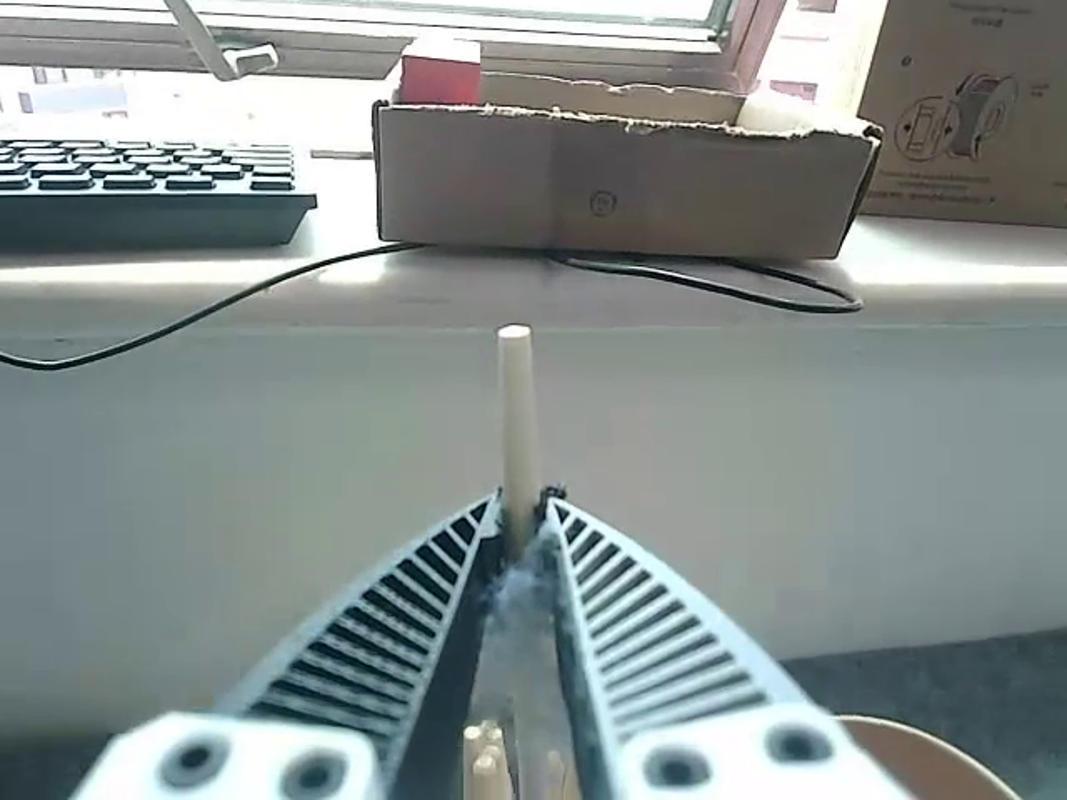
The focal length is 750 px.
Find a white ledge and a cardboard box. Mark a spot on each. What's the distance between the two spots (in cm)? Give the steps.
White ledge: at (536, 302), depth ≈ 28.8 cm
Cardboard box: at (619, 175), depth ≈ 27.1 cm
Offset across the image ≈ 5.3 cm
Depth offset = 28.8 - 27.1 = 1.7 cm
Distance = sqrt(offset across the image^2 + depth offset^2) = sqrt(5.3^2 + 1.7^2) = 5.6 cm
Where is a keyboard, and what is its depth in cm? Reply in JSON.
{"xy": [150, 165], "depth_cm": 28.3}
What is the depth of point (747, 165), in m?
0.274
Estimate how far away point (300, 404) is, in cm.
31.8
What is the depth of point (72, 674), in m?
0.371
